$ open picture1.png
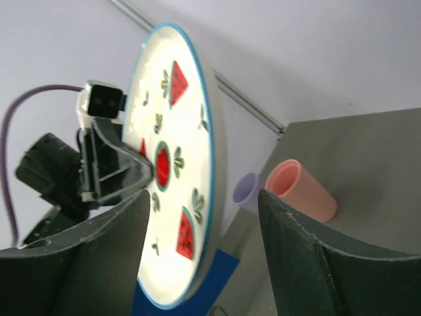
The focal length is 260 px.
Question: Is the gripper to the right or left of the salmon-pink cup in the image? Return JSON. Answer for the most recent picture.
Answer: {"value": "left"}

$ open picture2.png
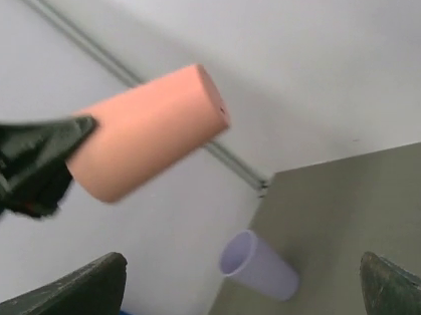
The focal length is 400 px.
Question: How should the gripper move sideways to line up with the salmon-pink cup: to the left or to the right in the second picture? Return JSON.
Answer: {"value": "left"}

